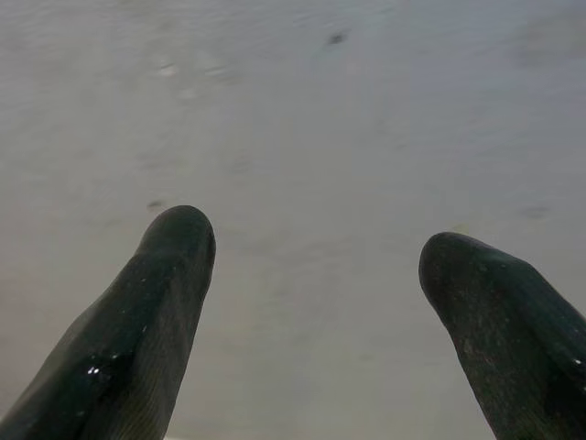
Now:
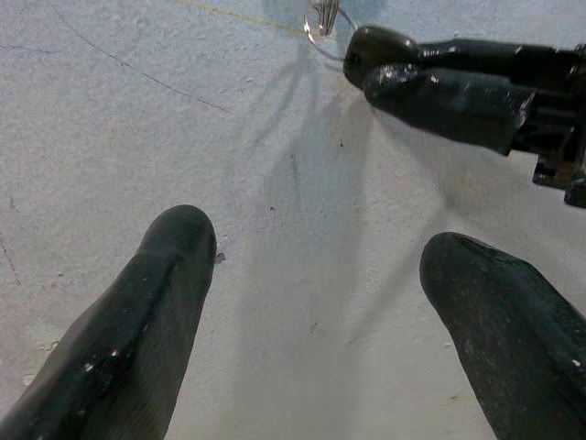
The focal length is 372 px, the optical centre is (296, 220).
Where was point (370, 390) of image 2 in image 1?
[380, 201]
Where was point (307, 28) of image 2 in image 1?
out of view
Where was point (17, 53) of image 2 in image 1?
out of view
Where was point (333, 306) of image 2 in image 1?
[375, 121]
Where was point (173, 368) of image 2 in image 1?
on the gripper
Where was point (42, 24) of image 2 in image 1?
out of view
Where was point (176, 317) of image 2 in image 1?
on the gripper
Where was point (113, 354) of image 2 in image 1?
on the gripper
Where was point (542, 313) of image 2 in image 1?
on the gripper
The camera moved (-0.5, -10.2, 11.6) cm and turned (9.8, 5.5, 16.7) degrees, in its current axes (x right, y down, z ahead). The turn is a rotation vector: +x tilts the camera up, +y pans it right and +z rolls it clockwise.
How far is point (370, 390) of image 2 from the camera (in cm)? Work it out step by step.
In image 1: (380, 201)
Lens distortion: small
With the camera's turn undone = (380, 201) rotated by (-9.8, -5.5, -16.7) degrees = (344, 246)
Parallax in y = 246 - 390 = -144 px
Pixels from centre = 246 - 220 = 26 px
Depth = (focal length * move down - pixels from centre * move ahead) / parallax = (372 * (-10.2) - 26 * 11.6) / (-144) = (-3794.4 - 301.6) / (-144) = -4096 / (-144) = 28.4 cm
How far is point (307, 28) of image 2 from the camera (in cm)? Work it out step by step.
In image 1: out of view, so can't triangulate
Estimated depth ~ 17.7 cm
